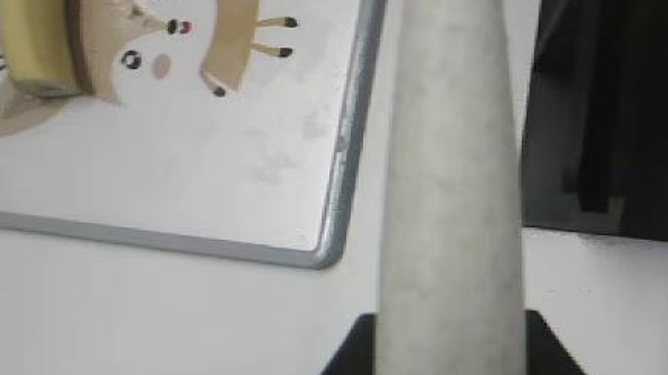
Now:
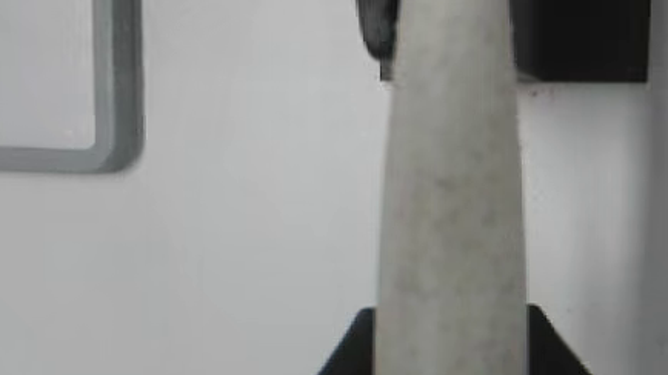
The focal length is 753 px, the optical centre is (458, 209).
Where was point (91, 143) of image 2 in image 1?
[312, 247]
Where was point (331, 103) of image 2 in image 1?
hidden
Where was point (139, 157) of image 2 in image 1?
[340, 258]
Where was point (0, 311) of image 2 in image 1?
[218, 356]
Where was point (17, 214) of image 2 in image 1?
[247, 288]
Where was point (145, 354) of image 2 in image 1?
out of view
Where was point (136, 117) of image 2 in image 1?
[343, 231]
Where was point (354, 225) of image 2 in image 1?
hidden
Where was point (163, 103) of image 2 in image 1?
[363, 224]
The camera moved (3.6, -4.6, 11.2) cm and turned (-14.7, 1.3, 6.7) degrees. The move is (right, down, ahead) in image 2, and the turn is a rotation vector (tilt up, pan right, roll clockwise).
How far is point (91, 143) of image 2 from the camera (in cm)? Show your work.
Same point in image 1: (312, 247)
Lens distortion: small
With the camera's turn undone = (312, 247) rotated by (14.7, -1.3, -6.7) degrees = (286, 70)
Parallax in x = 286 - 91 = 195 px
Pixels from centre = 286 - 458 = -172 px
Depth = (focal length * move right - pixels from centre * move ahead) / parallax = (753 * 3.6 - (-172) * 11.2) / 195 = (2710.8 - (-1926.4)) / 195 = 4637.2 / 195 = 23.8 cm
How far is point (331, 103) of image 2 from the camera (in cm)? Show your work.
Same point in image 1: hidden, so can't triangulate
Depth by eye ~ 23.5 cm
